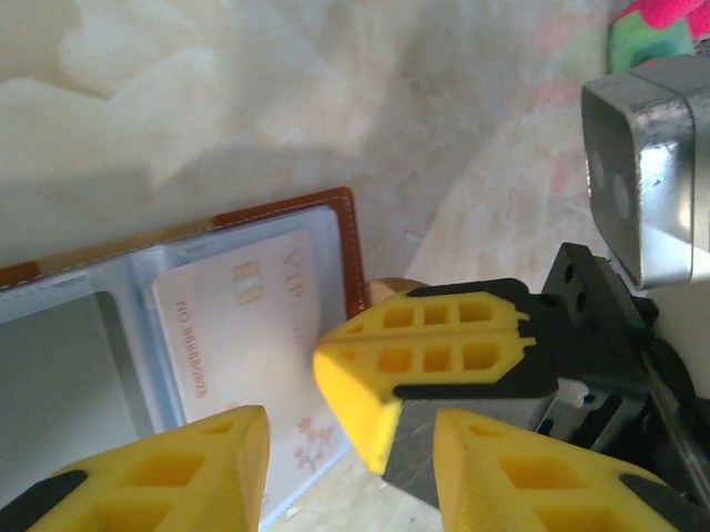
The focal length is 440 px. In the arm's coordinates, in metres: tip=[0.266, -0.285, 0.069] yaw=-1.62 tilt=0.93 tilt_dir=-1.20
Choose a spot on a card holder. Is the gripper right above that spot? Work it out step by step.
Card holder: pixel (87, 368)
Going straight down, the gripper lands at: (228, 378)
Error right in the image ≈ -0.036 m
Error up in the image ≈ 0.012 m
Image right, in the arm's axes = (cos(yaw), sin(yaw)) = (cos(-1.62), sin(-1.62)) = (-0.049, -0.999)
Image up, in the arm's axes = (-sin(yaw), cos(yaw)) = (0.999, -0.049)
Move = error right × image right + error up × image up = -0.036 × (-0.049, -0.999) + 0.012 × (0.999, -0.049) = (0.014, 0.035) m
Target = tip + move = (0.266, -0.285) + (0.014, 0.035) = (0.280, -0.250) m
Length of the move = √(0.014² + 0.035²) = 0.038 m
Lined up (within 0.02 m)? 0.038 ≥ 0.02, so no
